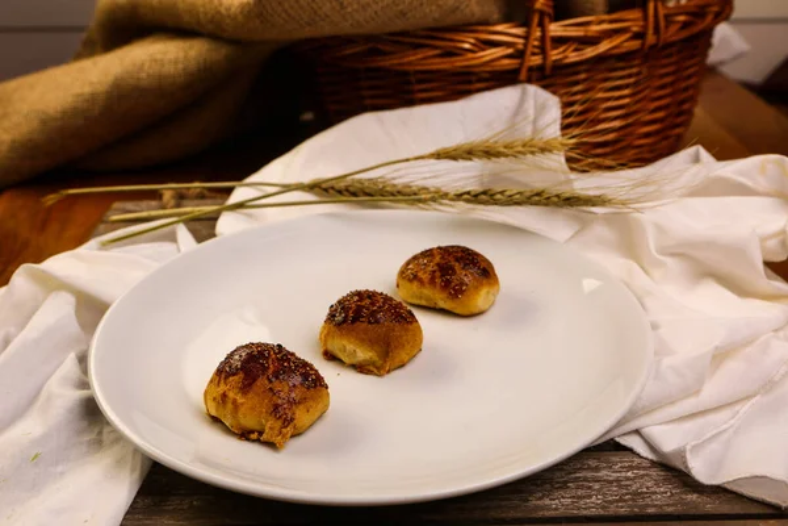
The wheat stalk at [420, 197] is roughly 10 mm across.
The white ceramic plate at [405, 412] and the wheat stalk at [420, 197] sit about 176 mm from each other.
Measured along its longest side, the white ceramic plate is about 292 mm.
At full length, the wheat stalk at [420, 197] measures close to 314 mm.
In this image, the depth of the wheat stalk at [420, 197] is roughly 748 mm.
